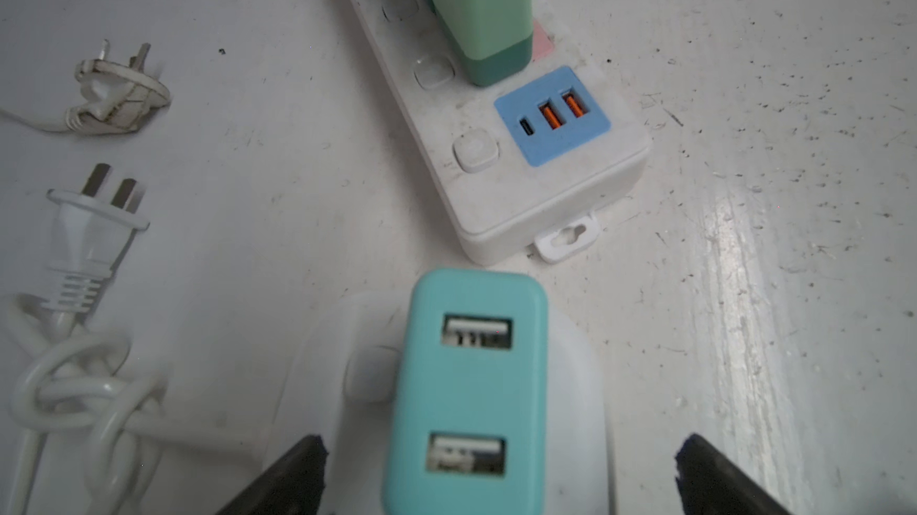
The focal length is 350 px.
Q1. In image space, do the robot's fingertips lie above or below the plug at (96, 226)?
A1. The robot's fingertips appear below the plug at (96, 226) in the image.

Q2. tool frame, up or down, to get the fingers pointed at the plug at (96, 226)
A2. Move the gripper up.

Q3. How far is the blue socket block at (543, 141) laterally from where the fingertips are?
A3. 1.7 centimetres to the right, approximately.

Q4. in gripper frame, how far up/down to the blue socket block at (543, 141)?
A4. Go 6.2 centimetres up.

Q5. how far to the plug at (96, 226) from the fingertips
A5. Something like 19.0 centimetres.

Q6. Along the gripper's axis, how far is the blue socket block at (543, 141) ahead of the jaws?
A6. Around 7.1 centimetres forward.

